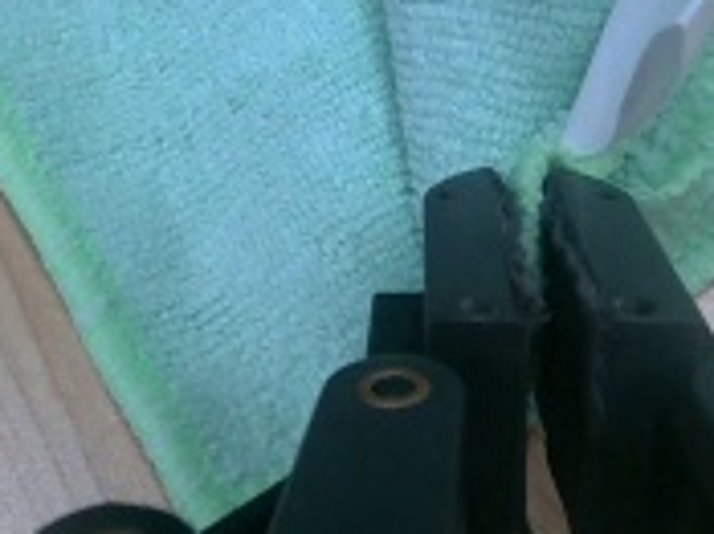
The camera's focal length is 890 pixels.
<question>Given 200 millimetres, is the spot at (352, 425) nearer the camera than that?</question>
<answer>Yes.</answer>
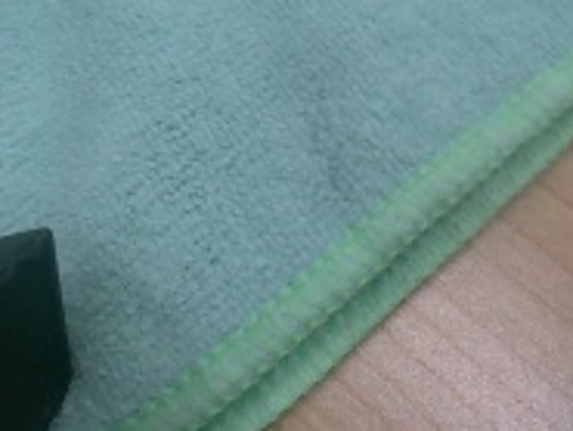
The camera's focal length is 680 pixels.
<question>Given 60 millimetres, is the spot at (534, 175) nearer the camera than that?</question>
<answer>No.</answer>
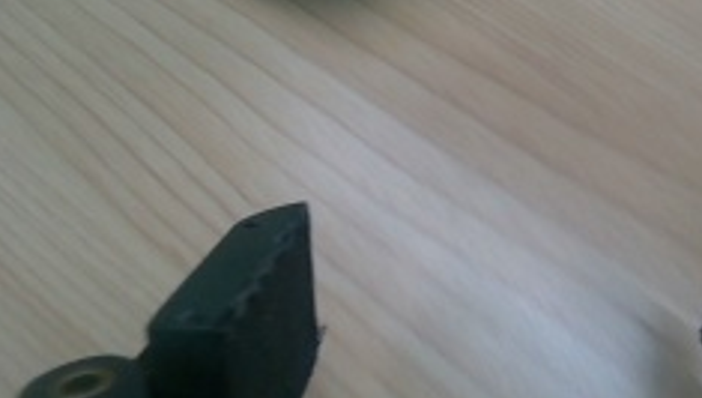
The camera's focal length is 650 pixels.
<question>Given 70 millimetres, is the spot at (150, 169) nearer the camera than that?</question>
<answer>No.</answer>
